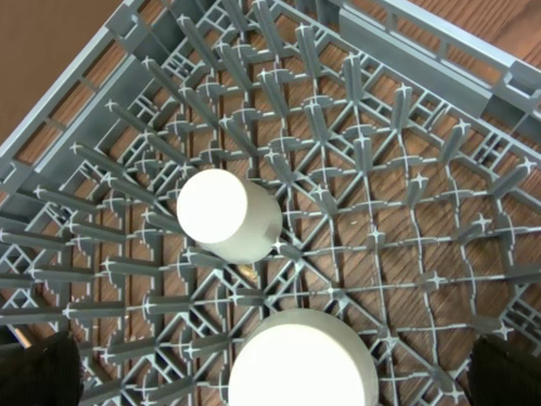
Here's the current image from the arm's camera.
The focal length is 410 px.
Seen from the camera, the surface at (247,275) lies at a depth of 0.397 metres.
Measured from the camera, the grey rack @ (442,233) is 0.371 metres away.
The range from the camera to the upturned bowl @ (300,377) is 0.284 metres.
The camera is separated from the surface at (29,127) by 0.388 metres.
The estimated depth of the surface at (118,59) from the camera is 0.454 metres.
